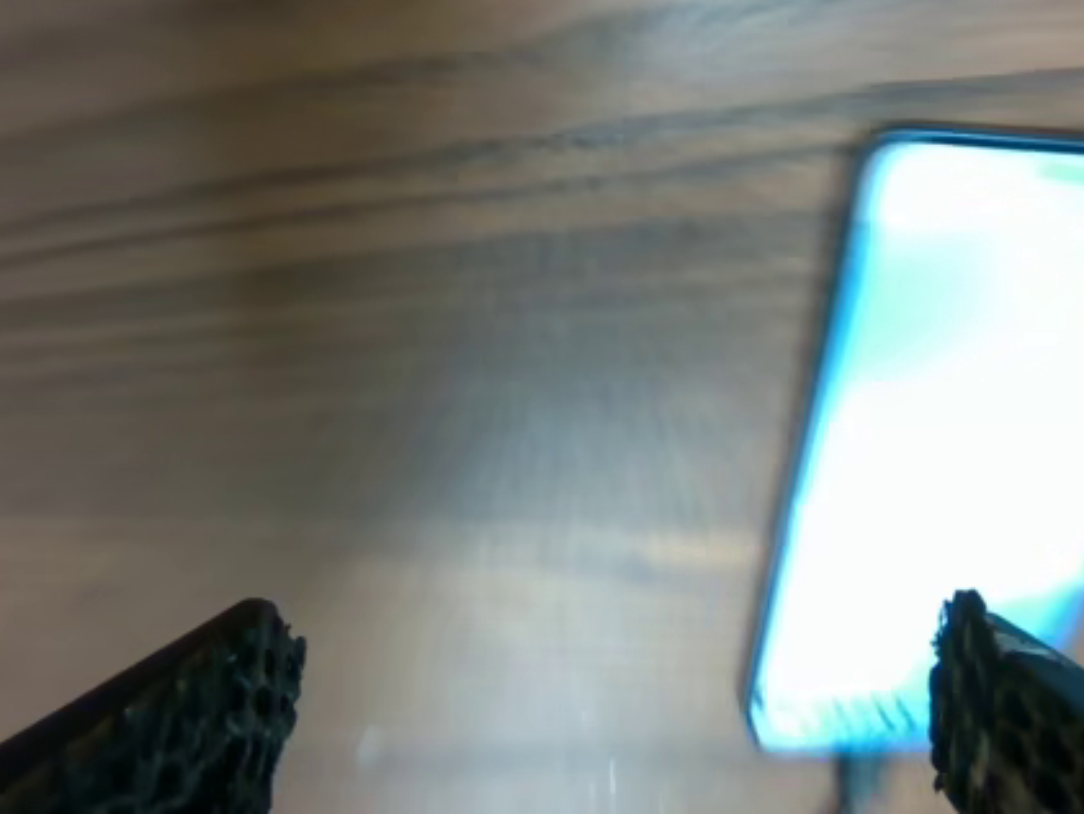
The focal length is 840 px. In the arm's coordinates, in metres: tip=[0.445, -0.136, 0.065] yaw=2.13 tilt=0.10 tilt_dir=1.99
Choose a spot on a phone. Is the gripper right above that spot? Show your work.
Phone: pixel (1049, 261)
Where the gripper would land: (586, 369)
Offset right in the picture ≈ 0.079 m
Offset up in the picture ≈ 0.023 m
Picture right, in the arm's axes = (cos(yaw), sin(yaw)) = (cos(2.13), sin(2.13)) = (-0.531, 0.848)
Picture up, in the arm's axes = (-sin(yaw), cos(yaw)) = (-0.848, -0.531)
Move = offset right × picture right + offset up × picture up = 0.079 × (-0.531, 0.848) + 0.023 × (-0.848, -0.531) = (-0.061, 0.055) m
Target = tip + move = (0.445, -0.136) + (-0.061, 0.055) = (0.384, -0.081) m
Length of the move = √((-0.061)² + 0.055²) = 0.082 m
Lined up (within 0.02 m)? 0.082 ≥ 0.02, so no
